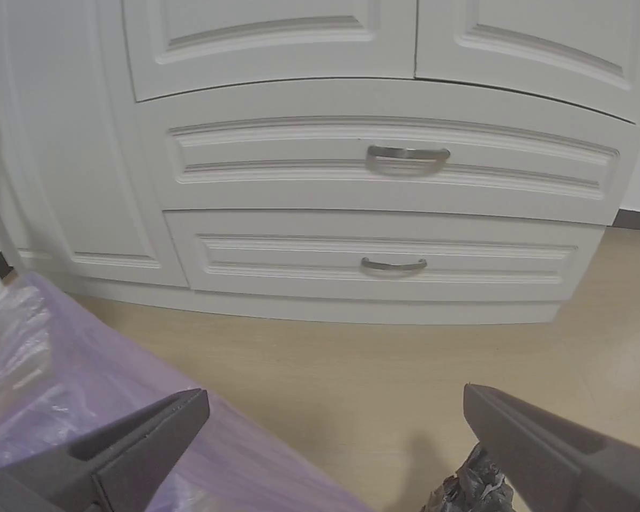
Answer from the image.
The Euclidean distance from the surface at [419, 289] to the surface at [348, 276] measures 5in.
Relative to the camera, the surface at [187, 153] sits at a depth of 15in.
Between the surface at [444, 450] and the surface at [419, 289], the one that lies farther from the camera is the surface at [419, 289].
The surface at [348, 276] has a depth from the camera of 19in.
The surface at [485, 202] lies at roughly 14in from the camera.
